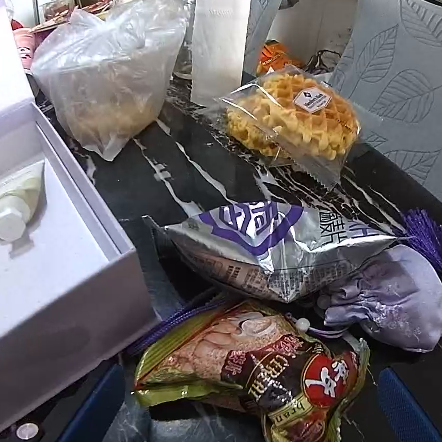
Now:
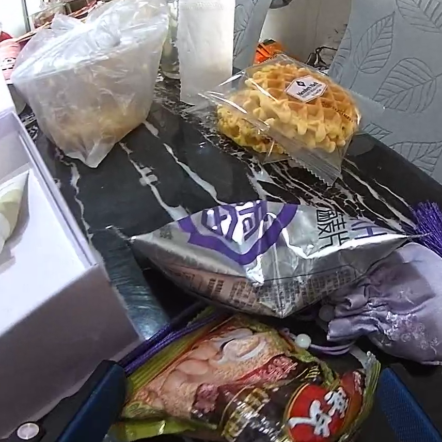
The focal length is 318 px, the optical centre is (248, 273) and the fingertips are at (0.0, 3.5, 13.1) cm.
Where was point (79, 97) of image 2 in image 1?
[99, 93]
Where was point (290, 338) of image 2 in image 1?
[293, 321]
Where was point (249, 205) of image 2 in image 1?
[260, 204]
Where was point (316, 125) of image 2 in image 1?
[320, 135]
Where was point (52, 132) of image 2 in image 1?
[70, 124]
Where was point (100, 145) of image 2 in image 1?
[116, 140]
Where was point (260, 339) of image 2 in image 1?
[271, 321]
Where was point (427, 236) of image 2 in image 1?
[415, 239]
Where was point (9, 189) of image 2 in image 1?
[28, 176]
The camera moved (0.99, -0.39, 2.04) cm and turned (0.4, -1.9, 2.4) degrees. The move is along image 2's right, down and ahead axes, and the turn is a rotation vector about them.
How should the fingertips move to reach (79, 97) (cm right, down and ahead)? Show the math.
Same point in image 1: (99, 93)
Lens distortion: too large to triangulate
Depth by eye ≈ 18.9 cm
Right of the camera ≈ -12.8 cm
Down from the camera ≈ -13.3 cm
Offset = (right, down, depth) - fingertips = (-12.8, -13.3, 18.9) - (0.0, 3.5, 13.1) = (-12.8, -16.8, 5.8) cm
Between the fingers? no
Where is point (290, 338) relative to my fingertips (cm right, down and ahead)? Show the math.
Same point in image 1: (293, 321)
Lens distortion: small
With the camera's turn undone = (293, 321) rotated by (-0.4, 1.9, -2.4) degrees = (306, 321)
Shift in y = 321 - 338 = -17 px
Pixels from centre = 321 - 273 = 48 px
Depth = (focal length × move down - pixels from centre × move ahead) / shift = (318 × (-0.39) - 48 × 2.04) / (-17) = (-124.02 - 97.92) / (-17) = -221.94 / (-17) = 13.1 cm
Right of the camera = (x - centre x) × depth / focal length = (290 - 248) × 13.1 / 318 = 1.7 cm
Down from the camera = (y - centre y) × depth / focal length = (338 - 273) × 13.1 / 318 = 2.7 cm
Offset = (right, down, depth) - fingertips = (1.7, 2.7, 13.1) - (0.0, 3.5, 13.1) = (1.7, -0.8, 0.0) cm
Between the fingers? yes
